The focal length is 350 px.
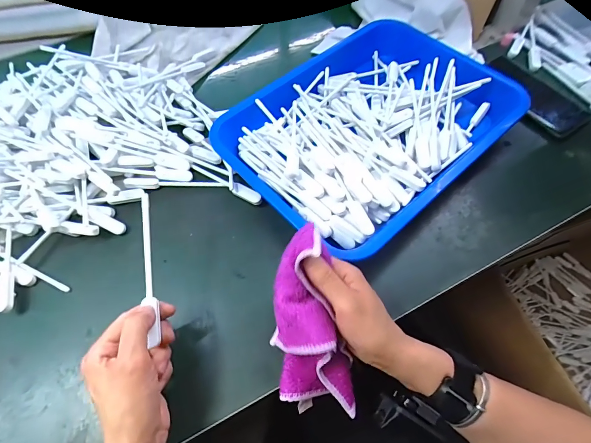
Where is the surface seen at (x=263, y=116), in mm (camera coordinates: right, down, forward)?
(-42, -139, 465)

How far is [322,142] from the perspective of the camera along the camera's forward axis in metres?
0.45

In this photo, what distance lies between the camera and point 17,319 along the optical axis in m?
0.38

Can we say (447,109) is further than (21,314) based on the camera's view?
Yes

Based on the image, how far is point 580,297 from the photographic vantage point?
3.127 feet

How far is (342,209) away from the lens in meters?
0.40

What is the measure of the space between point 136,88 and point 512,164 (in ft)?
1.84

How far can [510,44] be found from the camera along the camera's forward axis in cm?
57.6

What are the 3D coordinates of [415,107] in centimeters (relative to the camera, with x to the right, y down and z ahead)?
(16.0, -15.1, 46.7)

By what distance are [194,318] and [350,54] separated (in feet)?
1.46

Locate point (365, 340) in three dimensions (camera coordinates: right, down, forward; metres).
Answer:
(0.061, 0.103, 0.305)

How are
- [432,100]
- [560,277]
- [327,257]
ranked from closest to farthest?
1. [327,257]
2. [432,100]
3. [560,277]

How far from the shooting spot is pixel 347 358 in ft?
1.16

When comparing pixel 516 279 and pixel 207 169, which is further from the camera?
pixel 516 279

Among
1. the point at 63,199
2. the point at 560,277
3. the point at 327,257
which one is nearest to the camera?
the point at 327,257

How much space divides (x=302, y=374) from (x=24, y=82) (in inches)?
21.65

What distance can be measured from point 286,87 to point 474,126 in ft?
0.87

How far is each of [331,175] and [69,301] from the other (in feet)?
1.08

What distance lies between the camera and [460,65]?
51.1cm

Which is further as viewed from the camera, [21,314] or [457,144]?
[457,144]

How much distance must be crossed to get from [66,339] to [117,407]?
0.487ft

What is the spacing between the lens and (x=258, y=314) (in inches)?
15.06

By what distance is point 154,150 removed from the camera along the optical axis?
0.46m
